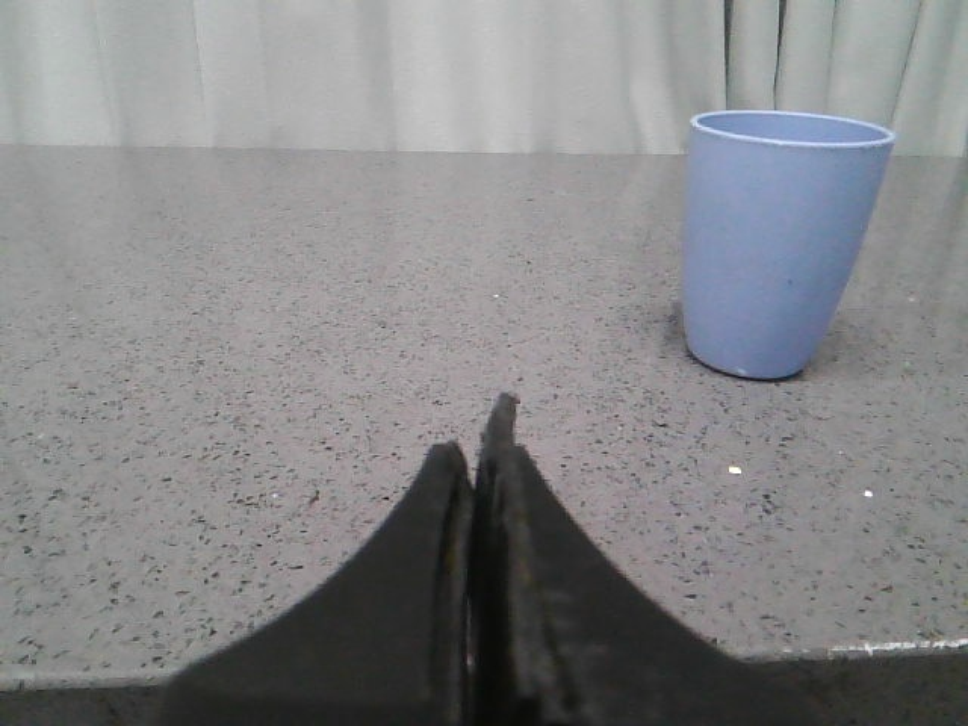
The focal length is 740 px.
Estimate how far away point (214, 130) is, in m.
0.749
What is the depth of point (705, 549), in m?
0.229
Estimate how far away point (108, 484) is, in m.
0.253
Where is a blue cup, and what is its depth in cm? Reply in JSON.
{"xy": [781, 239], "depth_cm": 29.2}
